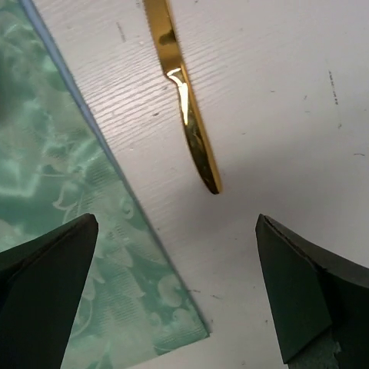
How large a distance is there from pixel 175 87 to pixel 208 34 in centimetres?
4.7

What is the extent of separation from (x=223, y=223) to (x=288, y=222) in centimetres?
5.6

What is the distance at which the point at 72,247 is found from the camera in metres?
0.121

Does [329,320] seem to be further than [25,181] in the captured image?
No

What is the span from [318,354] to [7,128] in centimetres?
27.0

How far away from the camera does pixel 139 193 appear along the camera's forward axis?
0.261 meters

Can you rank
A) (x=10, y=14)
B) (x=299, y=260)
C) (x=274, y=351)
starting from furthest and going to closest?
1. (x=274, y=351)
2. (x=10, y=14)
3. (x=299, y=260)

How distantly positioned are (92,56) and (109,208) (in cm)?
12.6

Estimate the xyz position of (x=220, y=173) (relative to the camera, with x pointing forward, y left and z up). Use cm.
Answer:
(25.3, -3.1, 0.9)

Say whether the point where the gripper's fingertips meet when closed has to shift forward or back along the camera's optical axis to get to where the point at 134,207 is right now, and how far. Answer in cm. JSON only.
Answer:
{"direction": "forward", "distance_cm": 10.8}

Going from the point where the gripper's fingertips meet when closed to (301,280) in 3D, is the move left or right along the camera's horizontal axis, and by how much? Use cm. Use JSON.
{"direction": "right", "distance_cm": 4.1}

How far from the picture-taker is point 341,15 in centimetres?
22.6

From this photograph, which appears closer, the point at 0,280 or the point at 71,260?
the point at 0,280

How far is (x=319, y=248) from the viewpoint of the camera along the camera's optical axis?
0.101m

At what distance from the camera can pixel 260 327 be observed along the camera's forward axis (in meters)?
0.279

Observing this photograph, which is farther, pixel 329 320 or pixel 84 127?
pixel 84 127

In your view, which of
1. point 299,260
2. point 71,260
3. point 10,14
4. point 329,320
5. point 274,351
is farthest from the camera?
point 274,351

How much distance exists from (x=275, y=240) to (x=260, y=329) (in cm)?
20.1

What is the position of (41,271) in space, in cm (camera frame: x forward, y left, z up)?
(9.5, 4.5, -2.8)

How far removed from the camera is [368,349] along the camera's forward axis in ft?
0.204

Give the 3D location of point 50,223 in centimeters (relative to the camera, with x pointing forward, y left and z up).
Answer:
(26.7, 11.9, -3.5)

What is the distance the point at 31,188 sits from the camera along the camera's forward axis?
262 mm

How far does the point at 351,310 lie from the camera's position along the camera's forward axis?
0.213 ft

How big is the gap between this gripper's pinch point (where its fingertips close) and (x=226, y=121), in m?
0.124

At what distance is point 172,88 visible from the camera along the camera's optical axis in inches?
9.54

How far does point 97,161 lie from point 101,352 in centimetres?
18.6

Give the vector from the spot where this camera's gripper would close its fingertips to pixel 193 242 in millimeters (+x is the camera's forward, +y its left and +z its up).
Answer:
(117, -12, -33)
